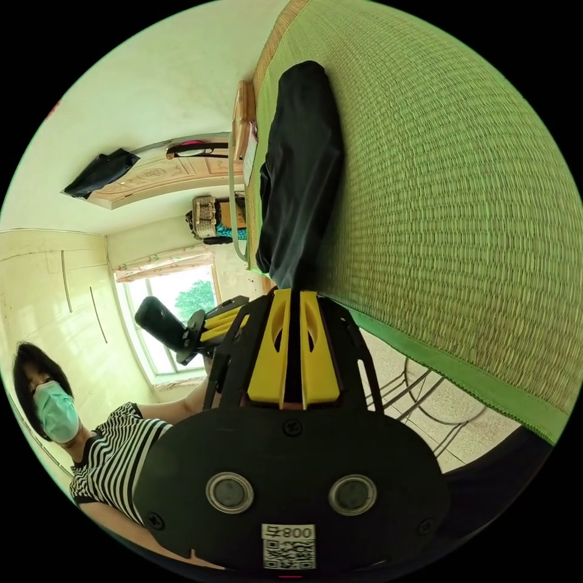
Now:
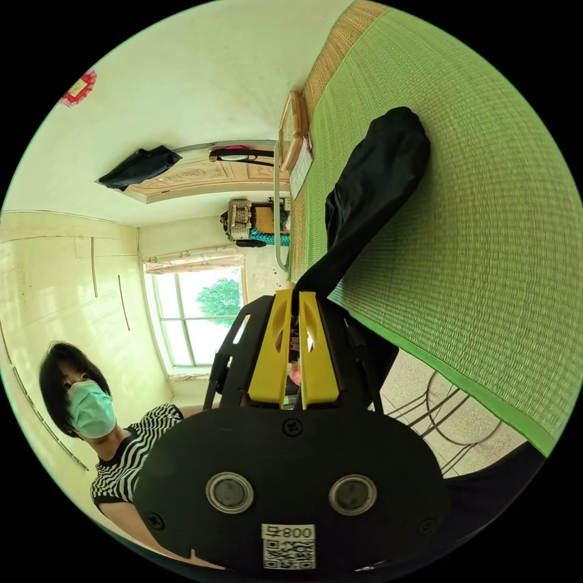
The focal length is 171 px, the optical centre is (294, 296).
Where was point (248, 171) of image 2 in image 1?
[208, 166]
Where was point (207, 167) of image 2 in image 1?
[167, 165]
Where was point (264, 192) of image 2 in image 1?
[227, 187]
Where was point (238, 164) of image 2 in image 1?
[197, 160]
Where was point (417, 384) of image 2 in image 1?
[394, 364]
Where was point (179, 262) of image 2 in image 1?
[148, 267]
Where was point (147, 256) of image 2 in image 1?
[117, 264]
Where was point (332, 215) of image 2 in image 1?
[266, 185]
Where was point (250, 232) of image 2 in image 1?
[216, 229]
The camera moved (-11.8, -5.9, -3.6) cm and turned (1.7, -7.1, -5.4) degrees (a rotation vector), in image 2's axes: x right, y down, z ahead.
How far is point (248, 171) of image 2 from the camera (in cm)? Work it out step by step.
Same point in image 1: (208, 166)
Lens distortion: too large to triangulate
Depth by eye ~ 176.6 cm
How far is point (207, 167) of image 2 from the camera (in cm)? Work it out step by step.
Same point in image 1: (167, 165)
Lens distortion: too large to triangulate
Depth by eye ~ 145.1 cm
